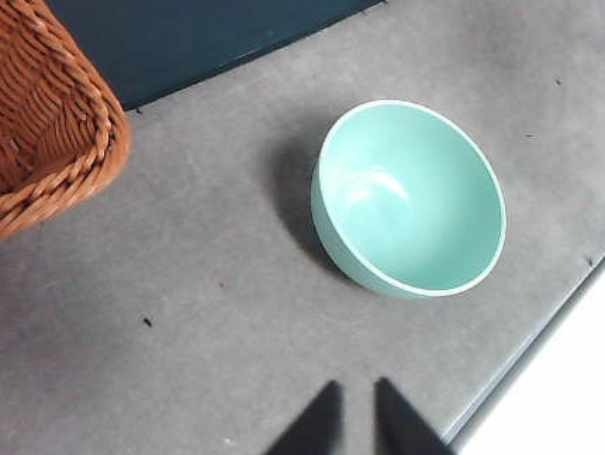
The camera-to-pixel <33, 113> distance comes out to thirty-three centimetres.
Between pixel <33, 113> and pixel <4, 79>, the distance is two centimetres.
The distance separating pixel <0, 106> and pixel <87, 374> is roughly fourteen centimetres.
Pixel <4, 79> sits thirty-three centimetres from the camera.
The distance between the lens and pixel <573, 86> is fifty-four centimetres.
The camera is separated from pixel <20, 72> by thirty-two centimetres.
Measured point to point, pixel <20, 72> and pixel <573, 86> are forty-three centimetres apart.
